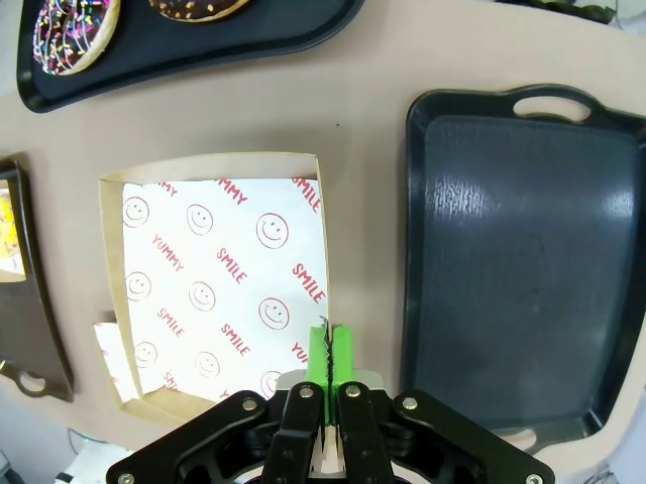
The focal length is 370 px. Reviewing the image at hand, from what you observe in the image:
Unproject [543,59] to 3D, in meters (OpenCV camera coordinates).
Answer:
(0.212, -0.186, 0.275)

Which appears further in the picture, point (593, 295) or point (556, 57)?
point (593, 295)

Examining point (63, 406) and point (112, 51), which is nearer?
point (112, 51)

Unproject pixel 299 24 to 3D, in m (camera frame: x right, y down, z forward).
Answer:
(-0.024, -0.212, 0.296)

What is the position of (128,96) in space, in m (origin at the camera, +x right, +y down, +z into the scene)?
(-0.216, -0.172, 0.338)

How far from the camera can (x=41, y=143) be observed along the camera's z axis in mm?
368

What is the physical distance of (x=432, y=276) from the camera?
341 millimetres

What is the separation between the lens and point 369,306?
0.36m

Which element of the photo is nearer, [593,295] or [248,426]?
[248,426]

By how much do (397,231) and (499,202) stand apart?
0.10 meters

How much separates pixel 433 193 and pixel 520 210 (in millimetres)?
89

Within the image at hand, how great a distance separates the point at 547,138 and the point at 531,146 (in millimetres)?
20

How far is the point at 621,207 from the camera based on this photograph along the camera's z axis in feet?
0.96

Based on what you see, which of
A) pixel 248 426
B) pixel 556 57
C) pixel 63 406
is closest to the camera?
pixel 248 426

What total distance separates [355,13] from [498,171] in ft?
0.64

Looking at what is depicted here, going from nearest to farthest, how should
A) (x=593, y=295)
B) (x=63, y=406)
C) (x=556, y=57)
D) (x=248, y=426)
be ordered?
(x=248, y=426) → (x=556, y=57) → (x=593, y=295) → (x=63, y=406)

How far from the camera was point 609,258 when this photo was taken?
309 millimetres

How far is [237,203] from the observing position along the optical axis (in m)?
0.18

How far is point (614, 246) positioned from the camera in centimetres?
30.5

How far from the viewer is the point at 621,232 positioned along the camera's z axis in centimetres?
30.0

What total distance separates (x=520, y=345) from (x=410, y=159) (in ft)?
0.76

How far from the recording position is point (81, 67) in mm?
307

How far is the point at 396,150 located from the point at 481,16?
16.3 cm
